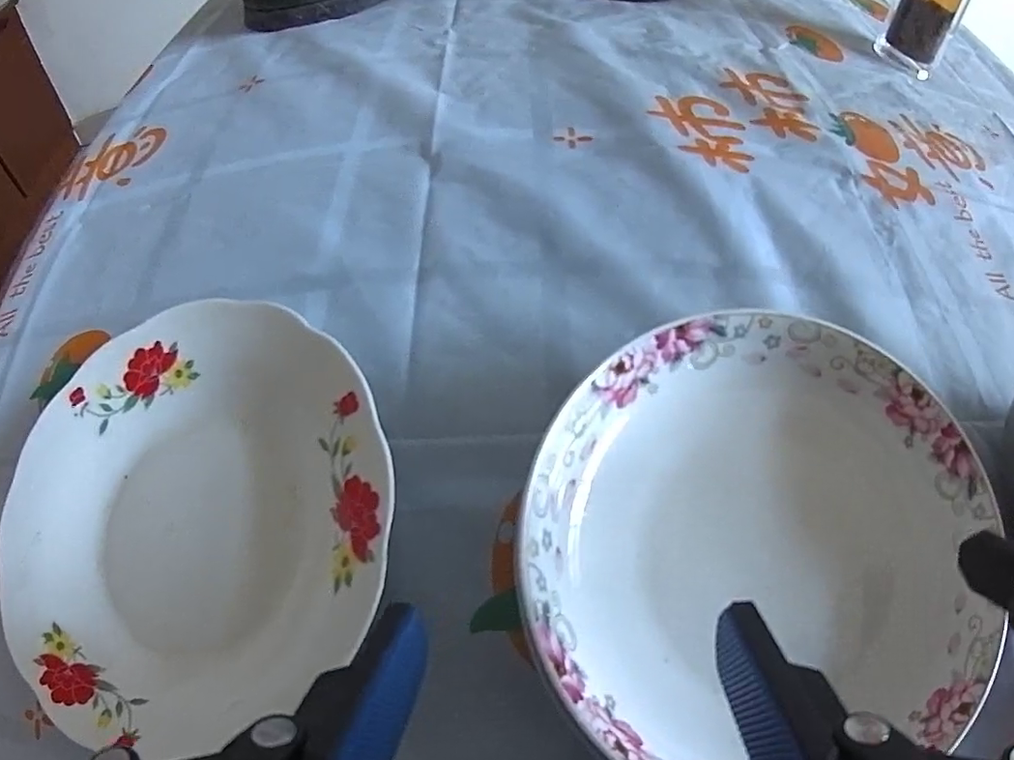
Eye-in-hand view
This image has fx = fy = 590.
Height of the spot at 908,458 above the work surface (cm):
1.9
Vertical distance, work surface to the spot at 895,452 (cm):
1.8
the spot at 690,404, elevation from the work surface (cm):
1.6
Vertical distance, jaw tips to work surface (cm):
6.6
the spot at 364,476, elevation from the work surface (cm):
2.7
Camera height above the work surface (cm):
20.0
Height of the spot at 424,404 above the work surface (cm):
0.0
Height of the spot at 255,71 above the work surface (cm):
0.0
